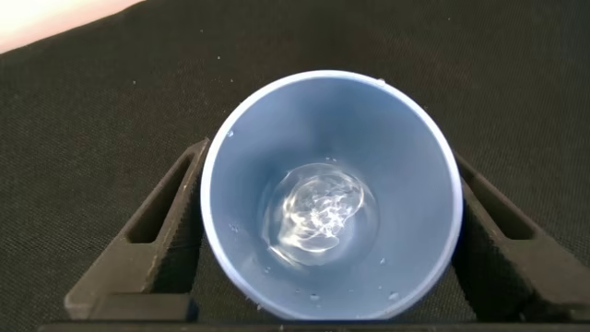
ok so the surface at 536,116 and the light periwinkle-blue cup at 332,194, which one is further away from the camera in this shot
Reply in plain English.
Of the surface at 536,116 and the light periwinkle-blue cup at 332,194, the one sitting further away is the surface at 536,116.

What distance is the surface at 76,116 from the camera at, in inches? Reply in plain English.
Along the camera's viewing axis, the surface at 76,116 is 8.2 in out.

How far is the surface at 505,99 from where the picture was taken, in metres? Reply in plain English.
From the viewpoint of this photo, the surface at 505,99 is 0.199 m away.

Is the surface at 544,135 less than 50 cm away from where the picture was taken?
Yes

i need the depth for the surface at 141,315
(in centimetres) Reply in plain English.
The distance from the camera to the surface at 141,315 is 6.1 cm.

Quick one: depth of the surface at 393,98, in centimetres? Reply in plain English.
The depth of the surface at 393,98 is 9.3 cm.

